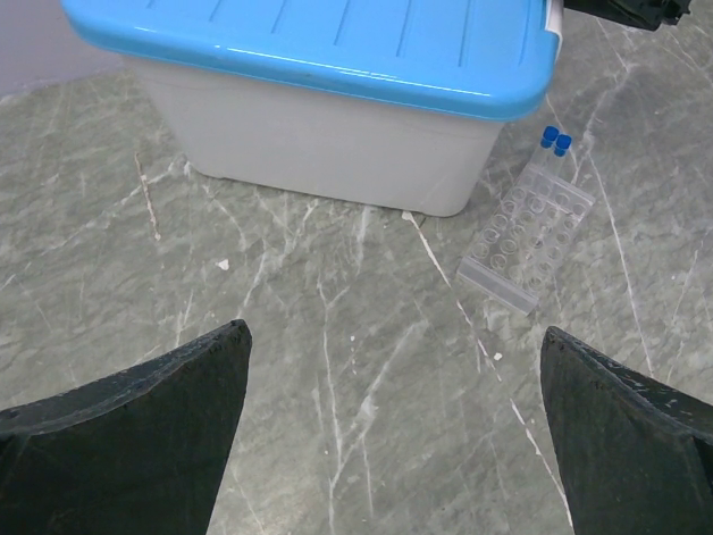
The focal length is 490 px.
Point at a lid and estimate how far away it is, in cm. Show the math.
Position in the image: (447, 56)
Endpoints: (158, 60), (554, 60)
Span in the image = 554 - 158 = 396 px
Real span ≈ 26.4 cm
Depth = focal length · real span / span in the image = 490 · 26.4 / 396 = 32.7 cm
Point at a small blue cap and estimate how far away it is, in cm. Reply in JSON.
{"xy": [565, 139], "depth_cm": 43.4}
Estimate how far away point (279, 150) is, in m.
0.41
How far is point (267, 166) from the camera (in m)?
0.44
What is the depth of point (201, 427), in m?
0.11
